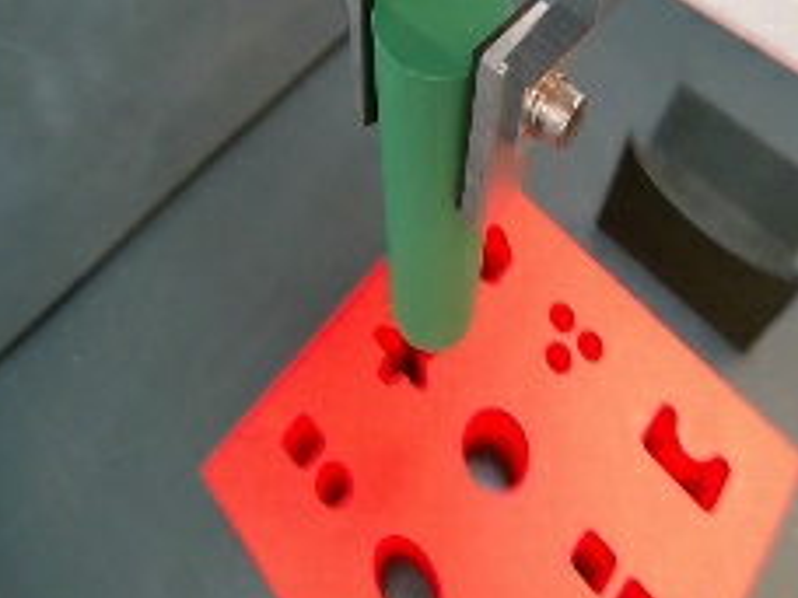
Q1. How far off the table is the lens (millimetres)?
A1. 341 mm

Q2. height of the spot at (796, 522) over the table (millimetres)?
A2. 0 mm

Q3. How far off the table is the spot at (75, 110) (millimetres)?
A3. 63 mm

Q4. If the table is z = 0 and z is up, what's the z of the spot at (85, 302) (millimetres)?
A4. 0 mm

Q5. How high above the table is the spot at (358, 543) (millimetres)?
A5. 50 mm

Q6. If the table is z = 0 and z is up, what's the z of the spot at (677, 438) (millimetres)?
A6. 49 mm

